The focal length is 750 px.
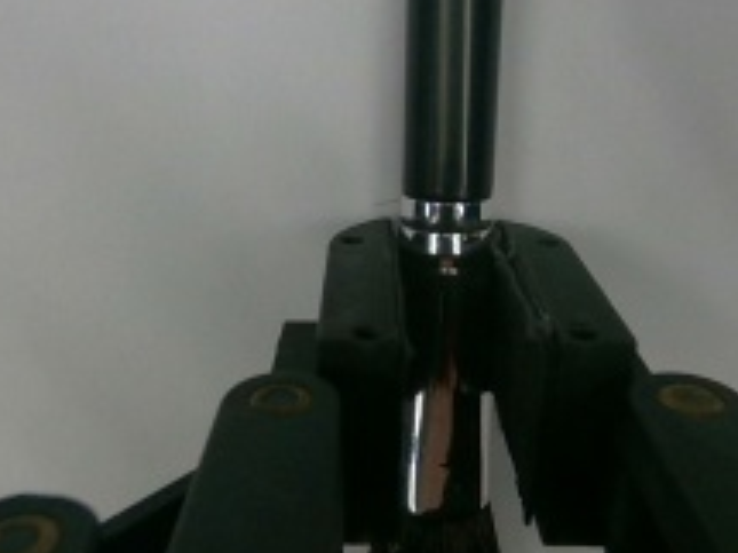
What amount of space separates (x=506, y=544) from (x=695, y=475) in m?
0.048

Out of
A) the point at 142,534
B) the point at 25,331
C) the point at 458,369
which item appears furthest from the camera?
the point at 25,331

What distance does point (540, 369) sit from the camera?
2.87 inches

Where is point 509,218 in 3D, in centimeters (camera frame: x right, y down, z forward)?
(1.7, -0.7, 8.9)

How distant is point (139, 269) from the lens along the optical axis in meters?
0.108

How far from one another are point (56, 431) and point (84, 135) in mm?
47

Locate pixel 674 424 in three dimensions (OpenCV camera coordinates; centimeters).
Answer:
(2.8, 1.3, 6.7)

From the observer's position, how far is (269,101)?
10.0 cm

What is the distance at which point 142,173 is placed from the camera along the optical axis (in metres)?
0.104

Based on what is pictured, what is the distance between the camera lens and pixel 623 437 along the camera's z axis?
0.073 metres

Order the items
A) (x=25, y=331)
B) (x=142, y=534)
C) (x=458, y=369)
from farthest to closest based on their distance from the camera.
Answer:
(x=25, y=331) → (x=458, y=369) → (x=142, y=534)

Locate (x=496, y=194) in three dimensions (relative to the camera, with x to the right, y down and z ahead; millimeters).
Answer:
(15, -10, 87)

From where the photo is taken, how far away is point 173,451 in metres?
0.118

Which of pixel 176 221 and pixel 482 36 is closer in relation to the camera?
pixel 482 36

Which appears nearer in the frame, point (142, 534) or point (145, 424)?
point (142, 534)

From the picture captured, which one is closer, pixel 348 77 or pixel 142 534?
pixel 142 534

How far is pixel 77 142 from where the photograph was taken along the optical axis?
0.102m

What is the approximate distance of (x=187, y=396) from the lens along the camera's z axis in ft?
0.377

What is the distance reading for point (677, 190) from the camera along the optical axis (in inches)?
3.89

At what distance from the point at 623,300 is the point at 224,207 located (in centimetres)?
5.8

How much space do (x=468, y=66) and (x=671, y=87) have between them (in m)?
0.032
